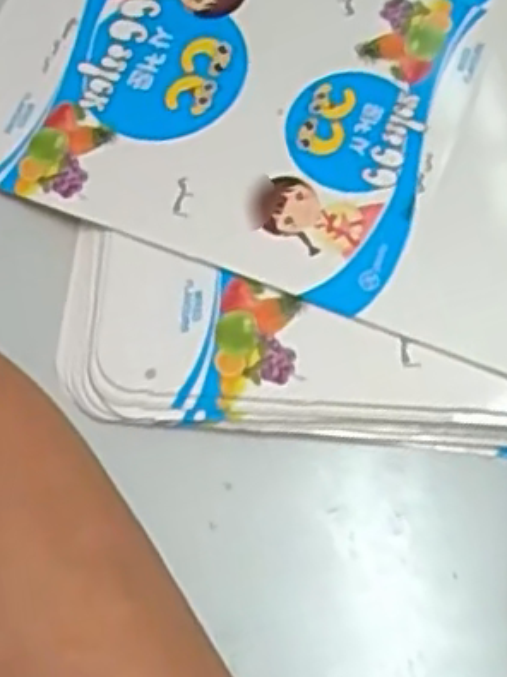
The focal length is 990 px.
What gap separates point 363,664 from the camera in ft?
1.105

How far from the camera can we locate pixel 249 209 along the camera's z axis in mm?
355

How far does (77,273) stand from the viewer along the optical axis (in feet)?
1.181

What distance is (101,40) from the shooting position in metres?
0.382

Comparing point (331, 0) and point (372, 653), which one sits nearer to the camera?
point (372, 653)

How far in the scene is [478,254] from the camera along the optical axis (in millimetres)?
353

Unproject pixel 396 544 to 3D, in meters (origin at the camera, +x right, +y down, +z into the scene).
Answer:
(0.048, 0.069, 0.347)

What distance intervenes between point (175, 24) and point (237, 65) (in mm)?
31

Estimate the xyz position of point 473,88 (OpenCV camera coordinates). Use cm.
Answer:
(8.3, -9.4, 36.8)

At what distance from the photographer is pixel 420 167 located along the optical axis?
357 mm

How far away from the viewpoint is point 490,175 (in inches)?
14.08

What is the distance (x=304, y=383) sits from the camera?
33.9cm

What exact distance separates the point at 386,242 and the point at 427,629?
0.129 m

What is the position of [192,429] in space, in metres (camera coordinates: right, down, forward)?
(-0.021, 0.031, 0.350)

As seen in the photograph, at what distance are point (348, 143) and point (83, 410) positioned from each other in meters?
0.136

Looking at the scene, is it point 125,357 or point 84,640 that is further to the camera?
point 125,357

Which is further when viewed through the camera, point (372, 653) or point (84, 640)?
point (372, 653)

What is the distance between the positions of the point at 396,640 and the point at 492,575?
40mm

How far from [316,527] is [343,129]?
142 millimetres

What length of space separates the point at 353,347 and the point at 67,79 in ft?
0.500

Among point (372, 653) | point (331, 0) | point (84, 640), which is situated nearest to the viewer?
point (84, 640)

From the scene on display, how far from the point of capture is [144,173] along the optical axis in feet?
1.190

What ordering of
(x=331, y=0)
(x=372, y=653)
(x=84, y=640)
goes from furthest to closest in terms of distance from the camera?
(x=331, y=0) > (x=372, y=653) > (x=84, y=640)
